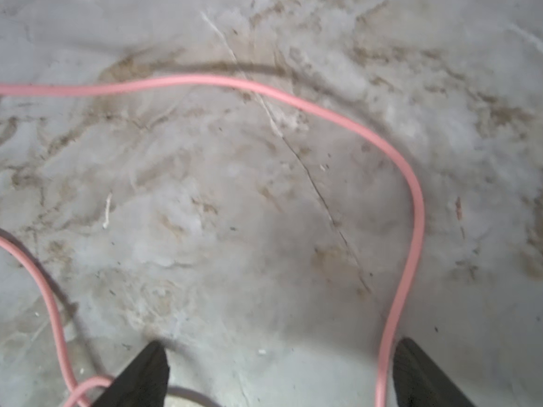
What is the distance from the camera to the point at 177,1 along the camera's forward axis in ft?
0.592

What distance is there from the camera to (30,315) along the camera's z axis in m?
0.182

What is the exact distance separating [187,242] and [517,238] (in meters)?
0.150

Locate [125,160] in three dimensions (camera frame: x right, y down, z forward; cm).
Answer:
(-8.2, -2.3, 17.8)

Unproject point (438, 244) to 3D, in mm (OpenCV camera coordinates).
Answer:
(73, 16, 138)

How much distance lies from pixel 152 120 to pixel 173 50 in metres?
0.041

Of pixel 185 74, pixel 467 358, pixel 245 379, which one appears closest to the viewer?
pixel 467 358

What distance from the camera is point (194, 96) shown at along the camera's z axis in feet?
0.563

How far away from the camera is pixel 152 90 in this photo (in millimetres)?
178

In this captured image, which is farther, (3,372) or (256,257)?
(3,372)

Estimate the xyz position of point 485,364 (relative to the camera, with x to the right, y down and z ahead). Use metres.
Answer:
(0.087, 0.060, 0.130)

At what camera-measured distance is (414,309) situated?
138mm

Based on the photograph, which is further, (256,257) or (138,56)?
(138,56)

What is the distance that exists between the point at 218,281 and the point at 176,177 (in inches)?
2.19

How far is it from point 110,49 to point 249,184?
0.121 meters

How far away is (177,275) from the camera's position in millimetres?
164

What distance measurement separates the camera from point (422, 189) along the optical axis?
141mm

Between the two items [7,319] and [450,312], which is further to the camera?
[7,319]

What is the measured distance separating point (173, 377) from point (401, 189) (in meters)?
0.136

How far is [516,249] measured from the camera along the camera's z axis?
131mm

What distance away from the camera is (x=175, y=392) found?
159mm

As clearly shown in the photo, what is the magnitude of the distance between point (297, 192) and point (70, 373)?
0.479ft

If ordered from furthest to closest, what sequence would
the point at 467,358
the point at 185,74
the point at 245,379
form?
1. the point at 185,74
2. the point at 245,379
3. the point at 467,358
